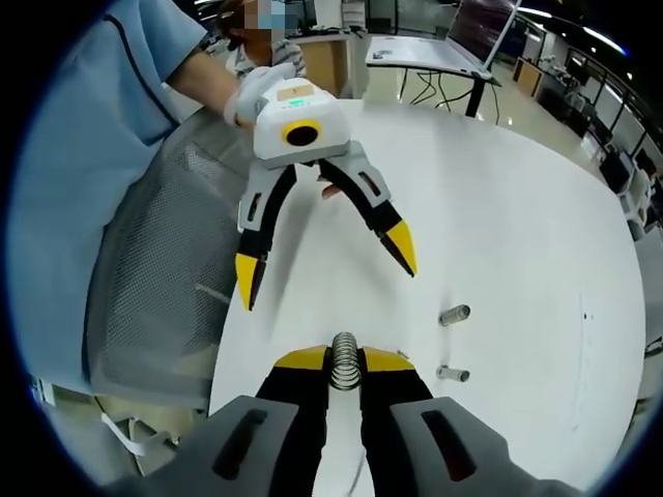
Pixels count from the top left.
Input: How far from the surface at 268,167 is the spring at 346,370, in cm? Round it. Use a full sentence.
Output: The real-world distance between the spring at 346,370 and the surface at 268,167 is approximately 16 cm.
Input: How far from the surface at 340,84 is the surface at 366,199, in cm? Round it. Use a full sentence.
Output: The real-world distance between the surface at 366,199 and the surface at 340,84 is approximately 218 cm.
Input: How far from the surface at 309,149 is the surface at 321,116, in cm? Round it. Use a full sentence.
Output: The real-world distance between the surface at 321,116 and the surface at 309,149 is approximately 4 cm.
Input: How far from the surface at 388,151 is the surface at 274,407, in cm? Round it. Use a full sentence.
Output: The real-world distance between the surface at 274,407 and the surface at 388,151 is approximately 39 cm.
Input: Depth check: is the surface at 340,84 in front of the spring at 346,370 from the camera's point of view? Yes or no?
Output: no
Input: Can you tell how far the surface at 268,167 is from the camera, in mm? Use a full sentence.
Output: Along the camera's viewing axis, the surface at 268,167 is 169 mm out.
